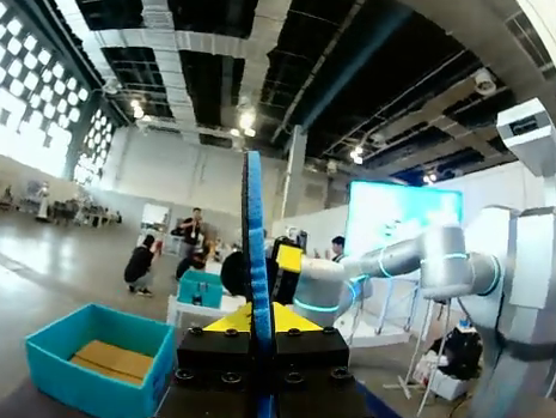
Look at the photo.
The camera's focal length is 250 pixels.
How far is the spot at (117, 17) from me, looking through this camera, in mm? The camera is 3170 millimeters from the spot at (117, 17).
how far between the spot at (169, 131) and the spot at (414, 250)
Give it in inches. Somewhere around 325.4 inches.
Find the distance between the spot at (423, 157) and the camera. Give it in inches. I'd estimate 227.4 inches.
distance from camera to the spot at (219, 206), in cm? Roughly 741.0 centimeters from the viewpoint.
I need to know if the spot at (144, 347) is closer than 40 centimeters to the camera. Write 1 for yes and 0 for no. 0
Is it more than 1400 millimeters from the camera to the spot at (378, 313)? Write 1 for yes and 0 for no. 1
